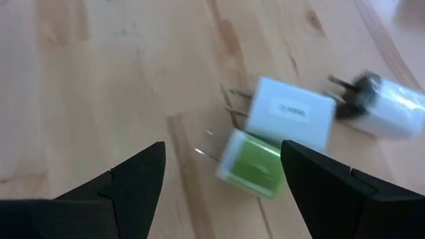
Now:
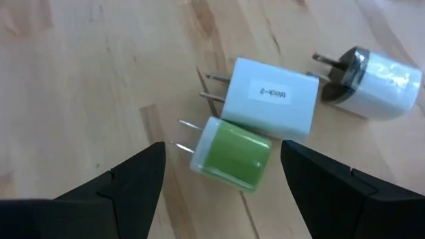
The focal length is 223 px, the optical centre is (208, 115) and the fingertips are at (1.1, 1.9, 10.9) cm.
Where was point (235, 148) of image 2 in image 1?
[258, 159]
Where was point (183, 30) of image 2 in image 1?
[208, 48]
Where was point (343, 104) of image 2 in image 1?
[356, 123]
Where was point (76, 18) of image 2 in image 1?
[110, 32]
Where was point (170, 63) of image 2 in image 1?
[196, 77]
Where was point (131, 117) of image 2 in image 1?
[158, 125]
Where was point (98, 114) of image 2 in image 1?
[127, 120]
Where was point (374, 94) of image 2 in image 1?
[385, 115]
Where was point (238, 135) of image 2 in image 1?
[261, 147]
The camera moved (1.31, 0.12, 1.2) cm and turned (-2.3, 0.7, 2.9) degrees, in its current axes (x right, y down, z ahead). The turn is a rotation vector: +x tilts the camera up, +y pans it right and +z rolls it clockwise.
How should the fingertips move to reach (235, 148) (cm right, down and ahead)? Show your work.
In image 1: (258, 159)
Lens distortion: small
Without the rotation = (258, 159) rotated by (2.3, -0.7, -2.9) degrees = (257, 147)
Shift in x = 257 - 235 = 22 px
Pixels from centre = 257 - 208 = 49 px
Depth = (focal length * move right - pixels from centre * move ahead) / shift = (223 * 1.31 - 49 * 1.2) / 22 = (292.13 - 58.8) / 22 = 233.33 / 22 = 10.6 cm
Right of the camera = (x - centre x) * depth / focal length = (235 - 208) * 10.6 / 223 = 1.3 cm
Down from the camera = (y - centre y) * depth / focal length = (148 - 115) * 10.6 / 223 = 1.6 cm
Offset = (right, down, depth) - fingertips = (1.3, 1.6, 10.6) - (1.1, 1.9, 10.9) = (0.2, -0.3, -0.3) cm
Between the fingers? yes
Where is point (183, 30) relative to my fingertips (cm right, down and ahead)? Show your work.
In image 1: (208, 48)
Lens distortion: small
Without the rotation = (208, 48) rotated by (2.3, -0.7, -2.9) degrees = (202, 38)
Shift in x = 202 - 183 = 19 px
Pixels from centre = 202 - 208 = -6 px
Depth = (focal length * move right - pixels from centre * move ahead) / shift = (223 * 1.31 - (-6) * 1.2) / 19 = (292.13 - (-7.2)) / 19 = 299.33 / 19 = 15.8 cm
Right of the camera = (x - centre x) * depth / focal length = (183 - 208) * 15.8 / 223 = -1.8 cm
Down from the camera = (y - centre y) * depth / focal length = (30 - 115) * 15.8 / 223 = -6.0 cm
Offset = (right, down, depth) - fingertips = (-1.8, -6.0, 15.8) - (1.1, 1.9, 10.9) = (-2.9, -7.9, 4.9) cm
Between the fingers? no
